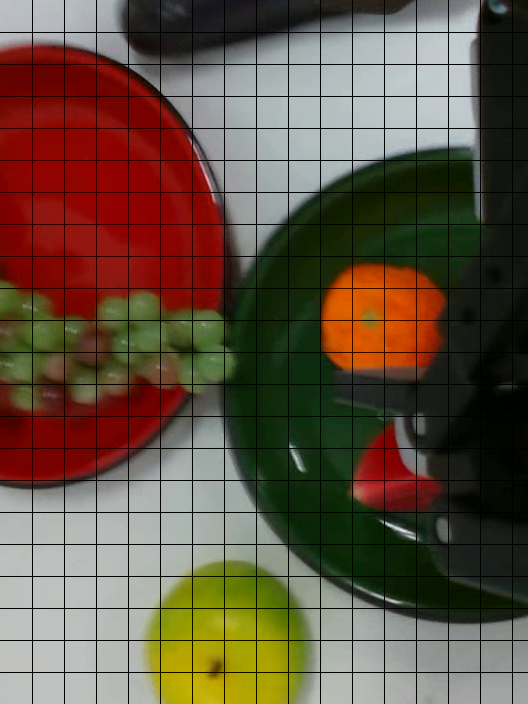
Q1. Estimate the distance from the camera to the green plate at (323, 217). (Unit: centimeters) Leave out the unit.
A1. 39.9

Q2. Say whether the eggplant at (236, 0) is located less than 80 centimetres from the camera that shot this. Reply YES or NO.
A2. YES.

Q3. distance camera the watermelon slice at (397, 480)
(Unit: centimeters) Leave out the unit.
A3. 33.6

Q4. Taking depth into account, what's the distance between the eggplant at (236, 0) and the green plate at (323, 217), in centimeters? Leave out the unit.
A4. 11.6

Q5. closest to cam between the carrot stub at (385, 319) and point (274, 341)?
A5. carrot stub at (385, 319)

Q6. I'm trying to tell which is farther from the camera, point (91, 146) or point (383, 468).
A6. point (91, 146)

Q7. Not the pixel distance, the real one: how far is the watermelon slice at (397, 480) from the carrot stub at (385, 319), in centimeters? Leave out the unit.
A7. 7.4

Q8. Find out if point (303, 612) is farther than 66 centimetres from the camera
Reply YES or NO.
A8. NO.

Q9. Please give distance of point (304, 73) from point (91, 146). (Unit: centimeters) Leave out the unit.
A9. 12.8

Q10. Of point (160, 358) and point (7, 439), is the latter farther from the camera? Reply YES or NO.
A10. YES.

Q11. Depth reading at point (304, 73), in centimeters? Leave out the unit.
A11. 42.4

